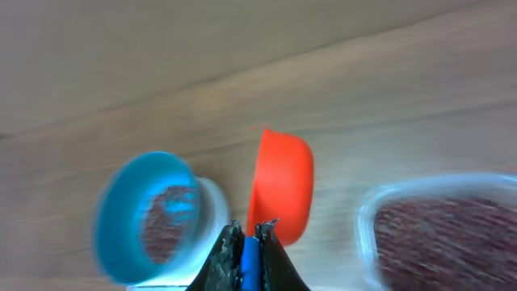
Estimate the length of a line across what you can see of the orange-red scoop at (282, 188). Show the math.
True size ≈ 2.9 cm
Endpoints: (253, 183), (311, 193)
Size in the image = √((311 − 253)² + (193 − 183)²) = 59 px
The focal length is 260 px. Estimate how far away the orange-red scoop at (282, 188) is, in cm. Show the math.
Distance from the camera = focal length × true size / size in the image = 260 × 2.9 / 59 = 12.8 cm
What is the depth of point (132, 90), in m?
0.57
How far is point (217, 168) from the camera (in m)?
0.44
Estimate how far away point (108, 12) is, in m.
0.40
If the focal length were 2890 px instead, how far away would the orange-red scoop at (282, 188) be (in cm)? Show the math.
Distance from the camera = focal length × true size / size in the image = 2890 × 2.9 / 59 = 142.1 cm
